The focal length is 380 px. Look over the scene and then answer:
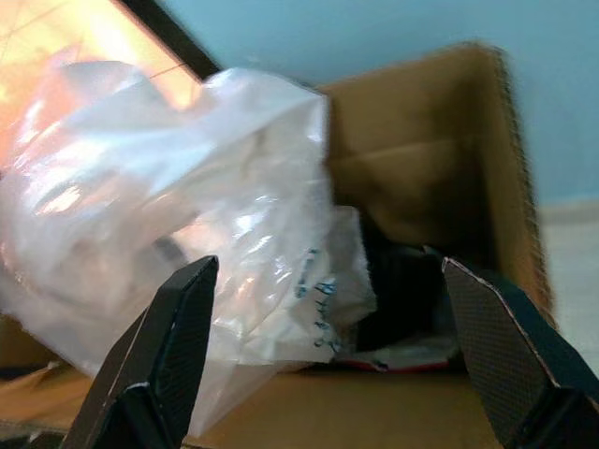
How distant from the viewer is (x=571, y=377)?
66mm

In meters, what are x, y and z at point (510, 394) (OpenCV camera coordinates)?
(0.044, 0.036, 0.078)

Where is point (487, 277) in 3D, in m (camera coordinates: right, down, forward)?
(0.045, 0.014, 0.092)

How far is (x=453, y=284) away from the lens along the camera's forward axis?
107 millimetres

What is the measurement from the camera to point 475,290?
9.3 centimetres

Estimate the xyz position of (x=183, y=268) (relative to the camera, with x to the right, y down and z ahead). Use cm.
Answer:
(-3.1, 1.3, 10.0)

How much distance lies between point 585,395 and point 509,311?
0.018m

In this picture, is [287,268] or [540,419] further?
[287,268]

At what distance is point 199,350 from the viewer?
93 millimetres

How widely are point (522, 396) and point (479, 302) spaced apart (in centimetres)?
2.3

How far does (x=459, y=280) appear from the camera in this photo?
0.338ft

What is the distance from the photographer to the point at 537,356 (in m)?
0.069

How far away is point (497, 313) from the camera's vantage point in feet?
0.269

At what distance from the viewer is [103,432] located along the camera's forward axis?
6.1 centimetres

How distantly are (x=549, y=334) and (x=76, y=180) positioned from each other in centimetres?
19.1

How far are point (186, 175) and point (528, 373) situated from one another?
172mm

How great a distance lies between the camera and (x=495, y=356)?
83mm

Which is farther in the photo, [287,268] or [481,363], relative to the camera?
[287,268]

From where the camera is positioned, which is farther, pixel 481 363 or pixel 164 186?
pixel 164 186

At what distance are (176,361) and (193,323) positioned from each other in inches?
0.44

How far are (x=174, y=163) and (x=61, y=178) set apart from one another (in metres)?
0.052
